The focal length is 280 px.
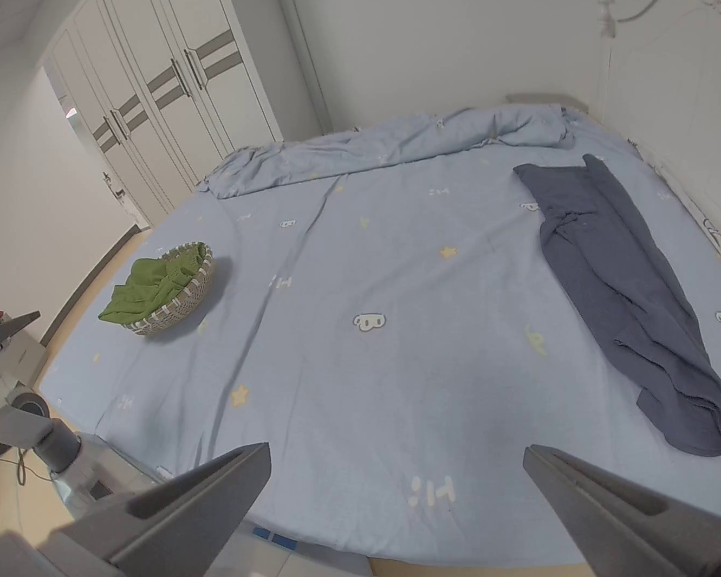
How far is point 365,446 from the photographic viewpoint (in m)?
0.29

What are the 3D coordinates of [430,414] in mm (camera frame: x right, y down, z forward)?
(80, 146, 297)

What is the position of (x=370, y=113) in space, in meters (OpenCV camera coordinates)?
(0.042, -1.141, 1.684)

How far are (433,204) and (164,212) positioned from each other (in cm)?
225.6

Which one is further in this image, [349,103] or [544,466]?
[349,103]

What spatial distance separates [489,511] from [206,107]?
1.94 metres

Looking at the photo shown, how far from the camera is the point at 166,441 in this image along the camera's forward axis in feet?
1.18

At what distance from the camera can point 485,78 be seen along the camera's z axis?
52.41 inches

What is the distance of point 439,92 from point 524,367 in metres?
1.76

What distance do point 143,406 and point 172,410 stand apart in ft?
0.30

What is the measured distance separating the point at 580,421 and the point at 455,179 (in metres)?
0.63

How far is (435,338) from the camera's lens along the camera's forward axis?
1.217ft

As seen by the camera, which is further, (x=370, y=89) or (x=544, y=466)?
(x=370, y=89)

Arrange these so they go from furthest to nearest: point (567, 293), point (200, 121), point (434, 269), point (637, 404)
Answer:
point (200, 121) → point (434, 269) → point (567, 293) → point (637, 404)

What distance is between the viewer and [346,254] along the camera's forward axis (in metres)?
0.56

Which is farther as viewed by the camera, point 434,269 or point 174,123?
point 174,123

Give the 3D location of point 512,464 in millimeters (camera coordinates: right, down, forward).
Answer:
(154, 180, 229)

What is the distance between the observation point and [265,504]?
26.4 centimetres

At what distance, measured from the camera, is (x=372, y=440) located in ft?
0.97

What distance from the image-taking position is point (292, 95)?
4.815 feet

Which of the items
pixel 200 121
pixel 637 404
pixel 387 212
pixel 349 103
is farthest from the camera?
pixel 349 103

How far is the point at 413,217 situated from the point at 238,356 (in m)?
0.45

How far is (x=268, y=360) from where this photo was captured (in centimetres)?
42.5
